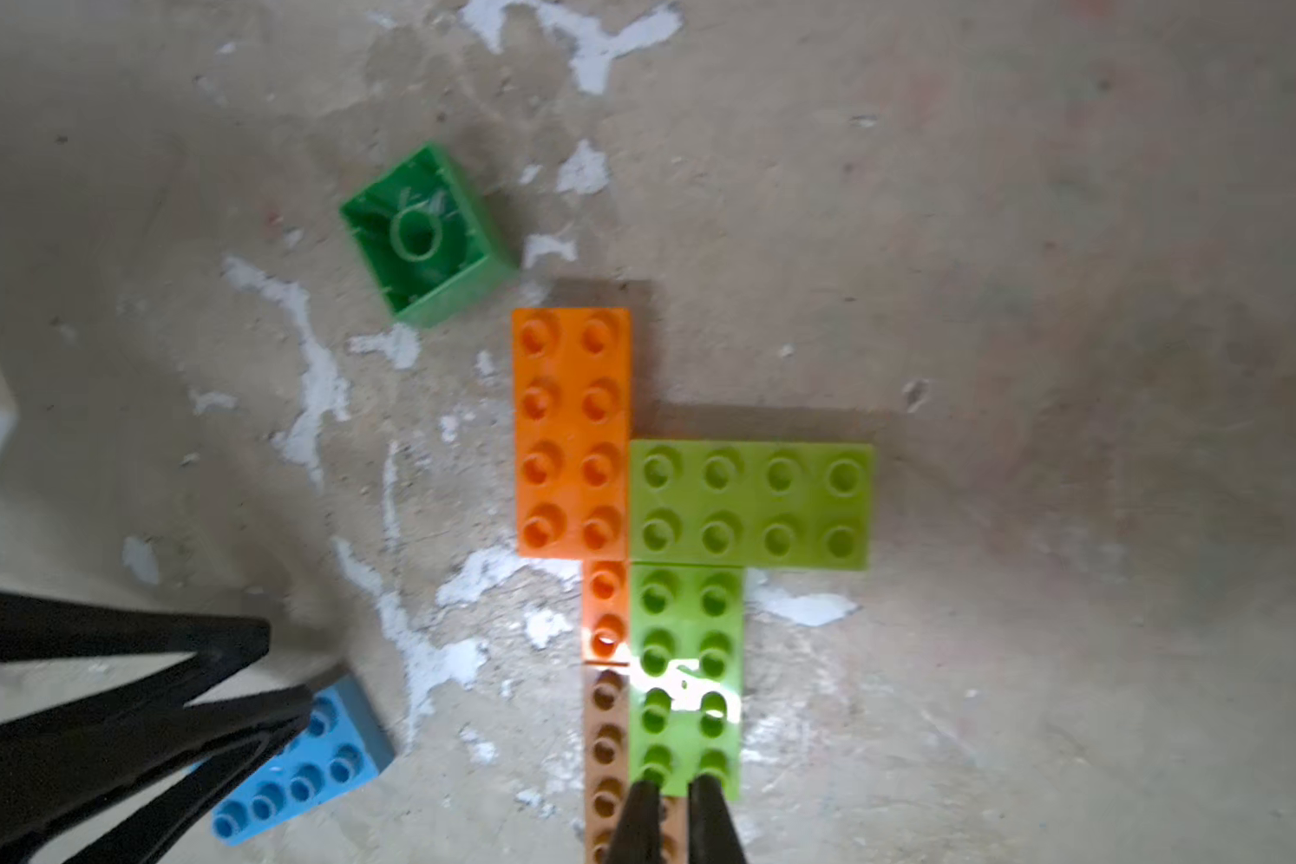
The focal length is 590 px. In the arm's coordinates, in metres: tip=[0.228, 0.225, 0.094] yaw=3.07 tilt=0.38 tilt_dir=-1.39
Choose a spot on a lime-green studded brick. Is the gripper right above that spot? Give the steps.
Lime-green studded brick: at (685, 647)
Where the gripper would land: (695, 653)
Error right in the image: about -0.002 m
Error up in the image: about 0.001 m
Image right, in the arm's axes = (cos(yaw), sin(yaw)) = (cos(3.07), sin(3.07)) = (-0.997, 0.072)
Image up, in the arm's axes = (-sin(yaw), cos(yaw)) = (-0.072, -0.997)
Move = error right * image right + error up * image up = -0.002 * (-0.997, 0.072) + 0.001 * (-0.072, -0.997) = (0.002, -0.001) m
Target = tip + move = (0.228, 0.225) + (0.002, -0.001) = (0.230, 0.224) m
Distance to move = sqrt(0.002^2 + (-0.001)^2) = 0.002 m
Lined up (within 0.02 m)? 0.002 < 0.02, so yes
